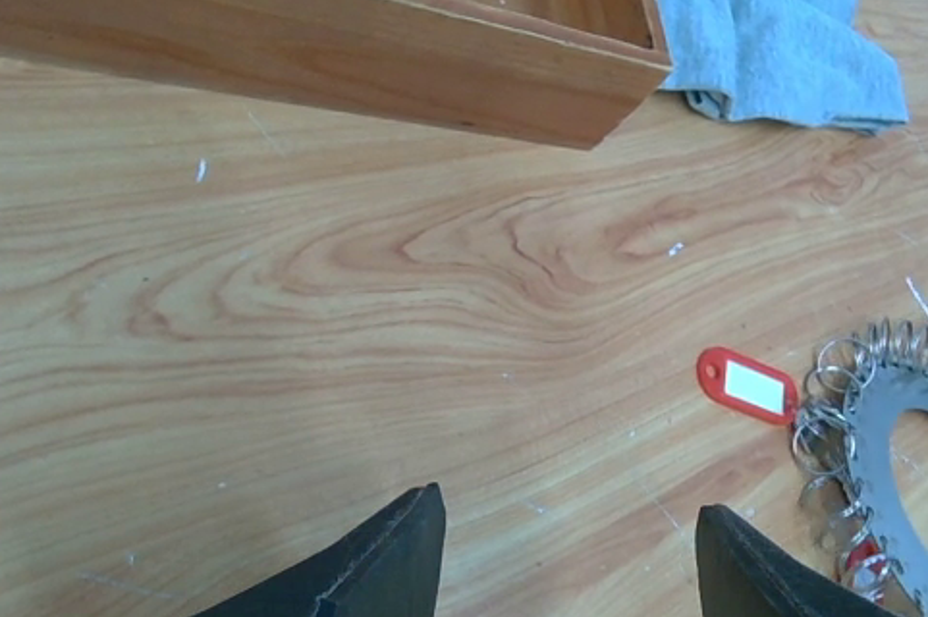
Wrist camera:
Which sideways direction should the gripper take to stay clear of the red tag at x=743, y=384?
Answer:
left
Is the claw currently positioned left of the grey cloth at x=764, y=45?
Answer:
yep
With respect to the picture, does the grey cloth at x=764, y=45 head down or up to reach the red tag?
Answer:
down
